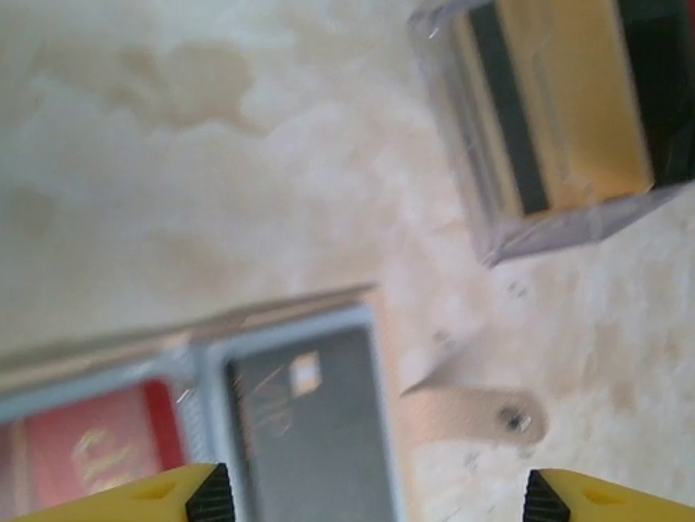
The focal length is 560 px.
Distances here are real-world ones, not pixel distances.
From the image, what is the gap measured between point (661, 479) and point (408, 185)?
0.885ft

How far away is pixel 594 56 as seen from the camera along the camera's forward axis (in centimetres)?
20.3

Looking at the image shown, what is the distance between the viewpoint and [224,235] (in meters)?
0.17

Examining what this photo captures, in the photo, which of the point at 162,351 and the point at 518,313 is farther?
the point at 518,313

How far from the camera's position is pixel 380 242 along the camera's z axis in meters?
0.20

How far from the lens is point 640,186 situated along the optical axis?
0.695 feet

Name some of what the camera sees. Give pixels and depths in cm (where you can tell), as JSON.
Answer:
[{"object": "tan card holder", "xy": [235, 318], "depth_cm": 16.9}, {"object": "clear rack", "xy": [595, 90]}]

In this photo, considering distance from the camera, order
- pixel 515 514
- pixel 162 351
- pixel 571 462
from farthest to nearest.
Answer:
pixel 571 462 > pixel 515 514 > pixel 162 351

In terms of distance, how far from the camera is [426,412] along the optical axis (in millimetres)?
210

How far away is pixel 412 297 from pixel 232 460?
92mm

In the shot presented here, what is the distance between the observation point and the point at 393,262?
20.8 centimetres

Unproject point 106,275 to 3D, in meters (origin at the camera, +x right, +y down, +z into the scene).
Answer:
(-0.063, 0.004, 0.148)

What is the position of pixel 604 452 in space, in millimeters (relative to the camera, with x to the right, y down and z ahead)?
(142, 106, 292)

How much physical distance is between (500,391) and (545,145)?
0.10 meters

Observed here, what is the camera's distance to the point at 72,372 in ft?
0.47

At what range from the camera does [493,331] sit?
0.24m

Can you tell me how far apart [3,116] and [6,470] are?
0.08 meters

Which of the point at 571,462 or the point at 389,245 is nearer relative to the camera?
the point at 389,245
